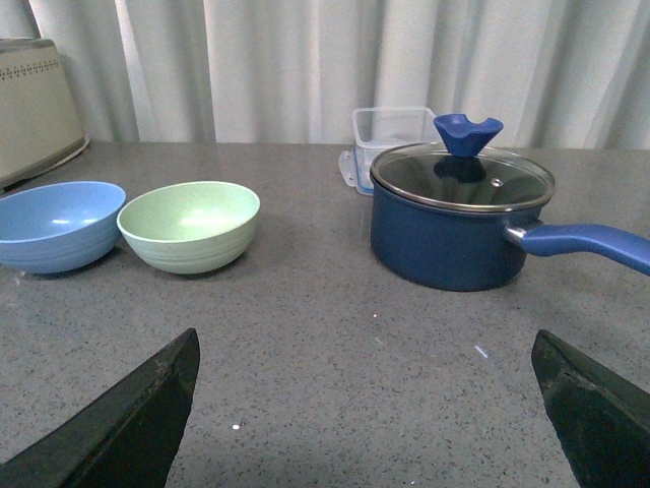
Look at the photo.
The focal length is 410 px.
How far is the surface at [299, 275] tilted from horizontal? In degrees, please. 0°
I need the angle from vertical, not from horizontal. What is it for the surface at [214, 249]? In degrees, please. 15°
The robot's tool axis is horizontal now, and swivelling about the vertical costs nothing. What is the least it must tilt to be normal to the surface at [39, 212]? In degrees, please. 33°
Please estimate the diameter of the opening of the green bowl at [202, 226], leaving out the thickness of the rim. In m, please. 0.128 metres
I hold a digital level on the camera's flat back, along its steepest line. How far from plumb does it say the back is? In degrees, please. 30°
